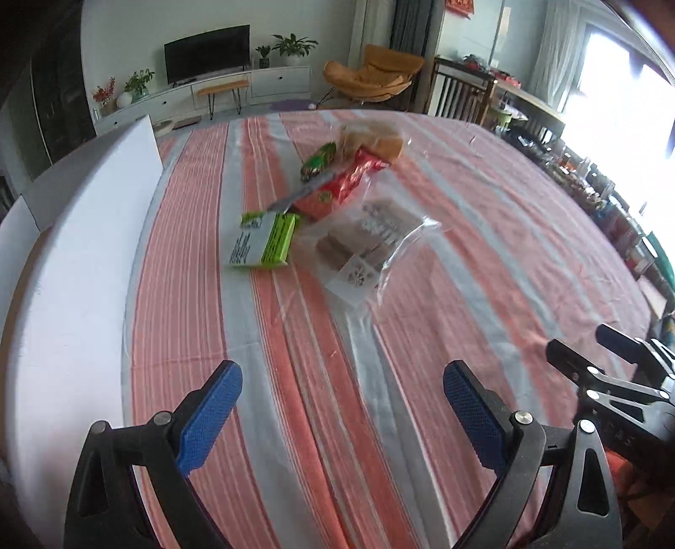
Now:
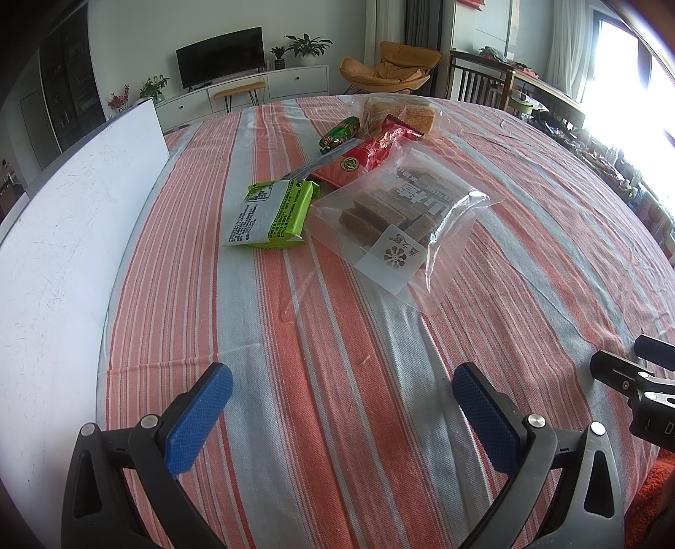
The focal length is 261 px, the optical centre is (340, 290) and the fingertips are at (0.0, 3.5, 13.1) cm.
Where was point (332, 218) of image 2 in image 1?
[309, 246]
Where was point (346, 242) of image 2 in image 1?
[320, 266]
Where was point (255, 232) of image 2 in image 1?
[250, 256]
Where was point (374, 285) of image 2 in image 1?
[340, 300]
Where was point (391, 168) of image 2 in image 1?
[357, 204]
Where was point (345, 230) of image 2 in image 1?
[319, 256]
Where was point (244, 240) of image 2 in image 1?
[241, 263]
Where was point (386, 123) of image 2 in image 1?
[358, 154]
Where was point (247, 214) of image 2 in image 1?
[242, 240]
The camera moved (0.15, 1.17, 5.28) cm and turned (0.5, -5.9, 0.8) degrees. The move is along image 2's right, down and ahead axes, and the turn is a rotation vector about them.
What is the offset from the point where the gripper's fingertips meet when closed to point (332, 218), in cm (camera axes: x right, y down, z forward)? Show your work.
Same point in image 1: (309, 246)
Lens distortion: small
With the camera's turn undone = (309, 246) rotated by (-0.5, 5.9, -0.8) degrees = (335, 249)
Disparity in y = 249 - 218 = 31 px
Pixels from centre = 249 - 290 = -41 px
Depth = (focal length · move down - pixels from centre · move ahead) / disparity = (261 · 1.17 - (-41) · 5.28) / 31 = (305.37 - (-216.48)) / 31 = 521.85 / 31 = 16.8 cm
Right of the camera ≈ -0.5 cm
Down from the camera ≈ -4.8 cm
Offset = (right, down, depth) - fingertips = (-0.5, -4.8, 16.8) - (0.0, 3.5, 13.1) = (-0.5, -8.3, 3.7) cm
Between the fingers? no
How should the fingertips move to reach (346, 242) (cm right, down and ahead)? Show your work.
Same point in image 1: (320, 266)
Lens distortion: small
With the camera's turn undone = (320, 266) rotated by (-0.5, 5.9, -0.8) degrees = (347, 268)
Disparity in y = 268 - 242 = 26 px
Pixels from centre = 268 - 290 = -22 px
Depth = (focal length · move down - pixels from centre · move ahead) / disparity = (261 · 1.17 - (-22) · 5.28) / 26 = (305.37 - (-116.16)) / 26 = 421.53 / 26 = 16.2 cm
Right of the camera = (x - centre x) · depth / focal length = (346 - 340) · 16.2 / 261 = 0.4 cm
Down from the camera = (y - centre y) · depth / focal length = (242 - 290) · 16.2 / 261 = -3.0 cm
Offset = (right, down, depth) - fingertips = (0.4, -3.0, 16.2) - (0.0, 3.5, 13.1) = (0.4, -6.5, 3.1) cm
Between the fingers? no
